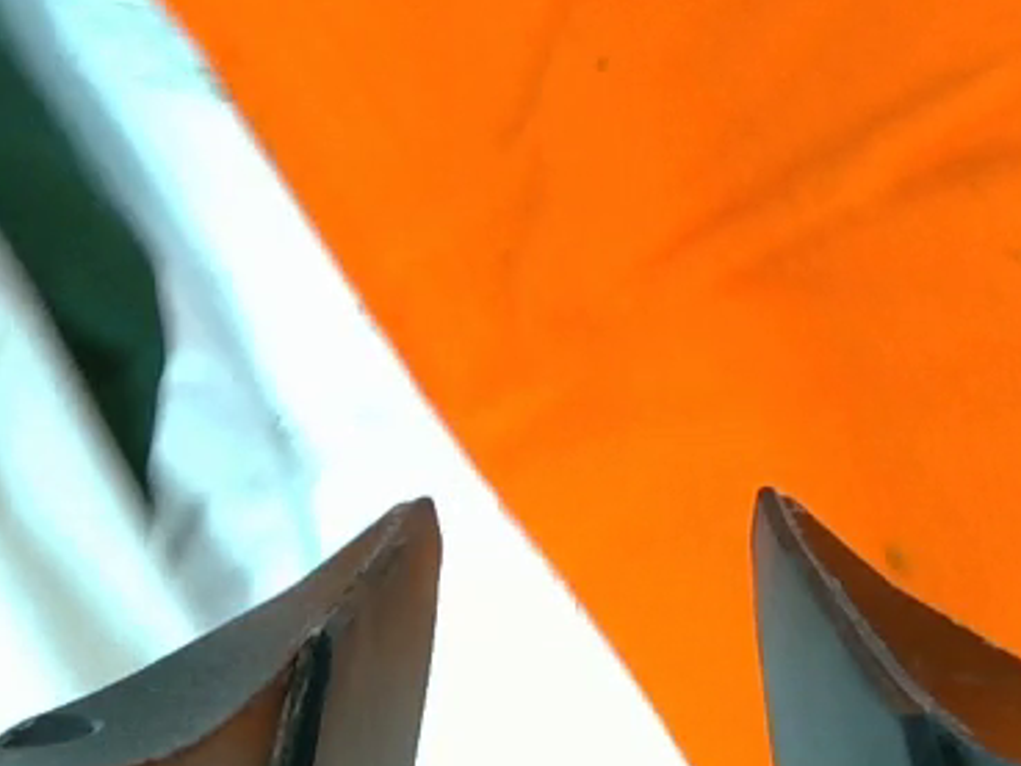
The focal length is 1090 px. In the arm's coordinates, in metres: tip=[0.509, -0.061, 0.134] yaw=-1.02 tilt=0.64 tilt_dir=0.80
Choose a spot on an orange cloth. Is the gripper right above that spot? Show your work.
Orange cloth: at (922, 125)
Going straight down, the gripper lands at: (686, 338)
Gap right in the image ≈ 0.051 m
Gap up in the image ≈ 0.049 m
Image right, in the arm's axes = (cos(yaw), sin(yaw)) = (cos(-1.02), sin(-1.02)) = (0.523, -0.852)
Image up, in the arm's axes = (-sin(yaw), cos(yaw)) = (0.852, 0.523)
Move = gap right · image right + gap up · image up = 0.051 · (0.523, -0.852) + 0.049 · (0.852, 0.523) = (0.068, -0.018) m
Target = tip + move = (0.509, -0.061) + (0.068, -0.018) = (0.577, -0.079) m
Distance to move = √(0.068² + (-0.018)²) = 0.070 m
Lined up (within 0.02 m)? 0.070 ≥ 0.02, so no
